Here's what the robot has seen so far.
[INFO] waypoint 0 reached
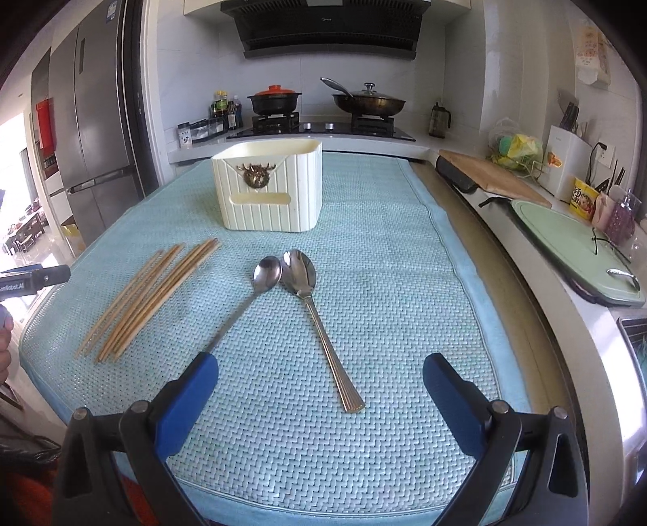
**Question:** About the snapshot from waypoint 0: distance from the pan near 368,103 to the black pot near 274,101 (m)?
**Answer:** Approx. 0.394 m.

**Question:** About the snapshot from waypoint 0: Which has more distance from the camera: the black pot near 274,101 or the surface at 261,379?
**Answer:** The black pot near 274,101.

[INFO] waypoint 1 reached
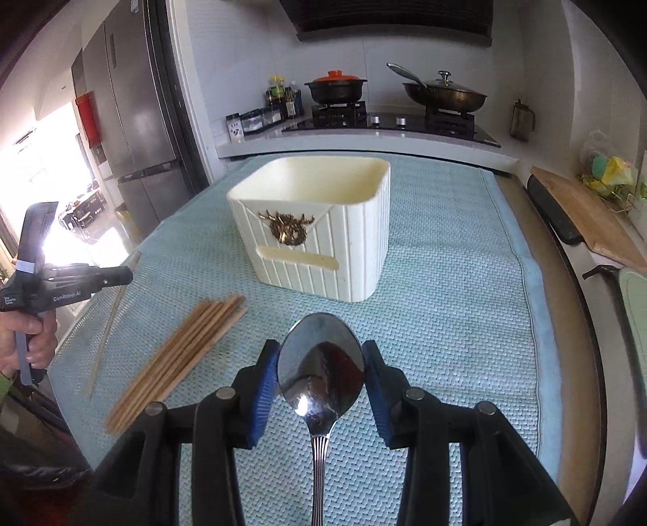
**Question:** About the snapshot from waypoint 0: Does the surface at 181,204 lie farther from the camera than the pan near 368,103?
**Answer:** Nope.

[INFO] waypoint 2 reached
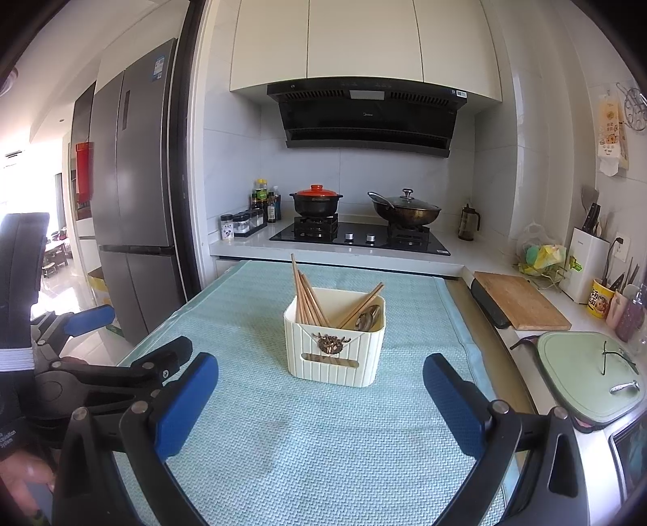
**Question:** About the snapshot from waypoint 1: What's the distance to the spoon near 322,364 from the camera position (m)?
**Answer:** Approx. 0.107 m.

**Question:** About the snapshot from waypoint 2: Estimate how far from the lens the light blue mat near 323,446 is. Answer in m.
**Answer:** Approx. 0.300 m.

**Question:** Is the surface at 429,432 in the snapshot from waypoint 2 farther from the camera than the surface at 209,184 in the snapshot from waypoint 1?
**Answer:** Nope.

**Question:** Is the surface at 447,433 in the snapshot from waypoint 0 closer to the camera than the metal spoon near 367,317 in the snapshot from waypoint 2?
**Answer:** Yep.

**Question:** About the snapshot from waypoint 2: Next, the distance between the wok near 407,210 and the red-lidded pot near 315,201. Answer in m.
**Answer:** Approx. 0.396 m.

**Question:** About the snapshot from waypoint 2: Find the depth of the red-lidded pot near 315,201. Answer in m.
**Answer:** Approx. 1.061 m.

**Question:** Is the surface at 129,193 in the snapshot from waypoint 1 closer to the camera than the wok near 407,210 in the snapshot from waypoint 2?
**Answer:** Nope.

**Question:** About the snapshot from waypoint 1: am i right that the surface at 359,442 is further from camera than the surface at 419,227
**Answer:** Nope.

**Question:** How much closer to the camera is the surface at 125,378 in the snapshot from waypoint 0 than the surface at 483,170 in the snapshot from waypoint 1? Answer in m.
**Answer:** 0.331 m.

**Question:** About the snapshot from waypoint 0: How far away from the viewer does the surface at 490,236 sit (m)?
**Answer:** Approx. 0.391 m.

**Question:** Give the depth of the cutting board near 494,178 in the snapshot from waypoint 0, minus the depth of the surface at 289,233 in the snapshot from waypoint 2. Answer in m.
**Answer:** -0.683 m.

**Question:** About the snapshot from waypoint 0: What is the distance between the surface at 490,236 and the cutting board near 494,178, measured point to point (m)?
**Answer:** Approx. 0.166 m.

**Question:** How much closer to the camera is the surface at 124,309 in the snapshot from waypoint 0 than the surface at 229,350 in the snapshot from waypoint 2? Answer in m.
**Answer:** 0.234 m.

